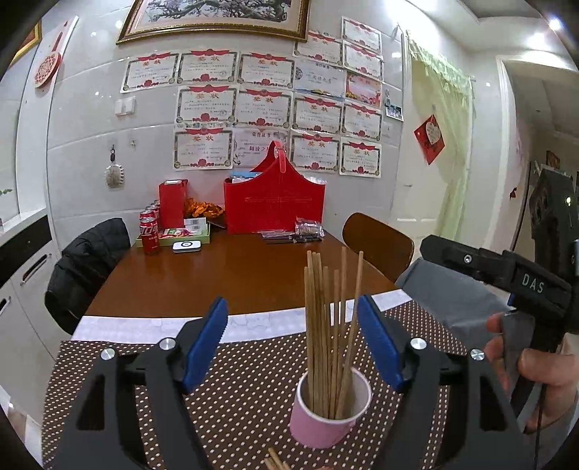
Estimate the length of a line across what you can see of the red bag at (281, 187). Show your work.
Real size ≈ 41.5 cm
Endpoints: (223, 190), (325, 185)
Apparent size = √((325 - 223)² + (190 - 185)²) = 102 px
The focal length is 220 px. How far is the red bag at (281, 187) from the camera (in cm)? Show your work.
Distance from the camera = focal length × real size / apparent size = 220 × 41.5 / 102 = 89.5 cm
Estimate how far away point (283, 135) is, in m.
0.969
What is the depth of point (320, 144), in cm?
104.2
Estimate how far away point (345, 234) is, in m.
1.094
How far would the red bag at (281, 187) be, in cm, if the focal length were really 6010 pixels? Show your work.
Distance from the camera = focal length × real size / apparent size = 6010 × 41.5 / 102 = 2445.2 cm
